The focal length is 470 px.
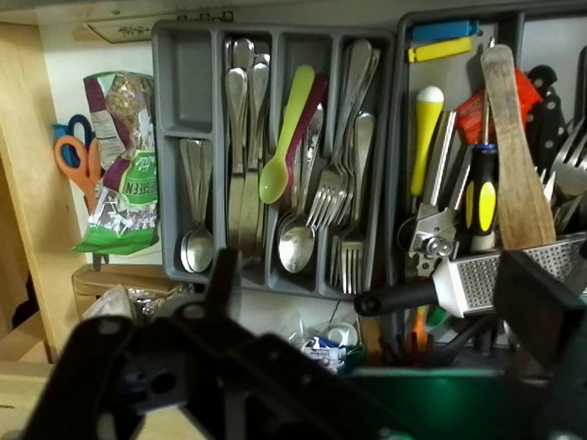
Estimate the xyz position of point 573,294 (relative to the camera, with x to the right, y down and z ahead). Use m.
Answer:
(0.074, 0.020, 0.129)

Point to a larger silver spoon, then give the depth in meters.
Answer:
[296,247], 0.555 meters

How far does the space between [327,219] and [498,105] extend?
20.9 cm

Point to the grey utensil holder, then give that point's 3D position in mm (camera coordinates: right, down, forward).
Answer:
(186, 79), at (-124, -163, 543)

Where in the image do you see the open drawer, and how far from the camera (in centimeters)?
(24,143), 54.8 centimeters

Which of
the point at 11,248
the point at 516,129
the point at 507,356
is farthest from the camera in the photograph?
the point at 11,248

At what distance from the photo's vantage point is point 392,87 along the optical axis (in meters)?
0.478

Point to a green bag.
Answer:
(124, 176)

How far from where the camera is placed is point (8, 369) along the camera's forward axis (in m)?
0.513

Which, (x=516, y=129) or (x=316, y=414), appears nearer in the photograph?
(x=316, y=414)

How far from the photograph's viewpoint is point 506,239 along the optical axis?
1.637 feet

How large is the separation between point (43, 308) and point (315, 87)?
16.97 inches

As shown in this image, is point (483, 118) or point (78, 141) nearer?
point (483, 118)

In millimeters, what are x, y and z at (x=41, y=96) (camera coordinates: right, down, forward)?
(-311, -153, 573)

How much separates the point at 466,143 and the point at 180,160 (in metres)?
0.327

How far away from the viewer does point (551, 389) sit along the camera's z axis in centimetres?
8.2

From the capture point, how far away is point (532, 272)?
141mm

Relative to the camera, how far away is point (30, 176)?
0.560 m

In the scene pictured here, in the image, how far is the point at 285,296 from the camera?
61.7cm

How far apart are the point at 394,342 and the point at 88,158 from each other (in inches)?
17.45

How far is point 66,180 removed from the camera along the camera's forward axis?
616mm

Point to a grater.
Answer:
(490, 283)
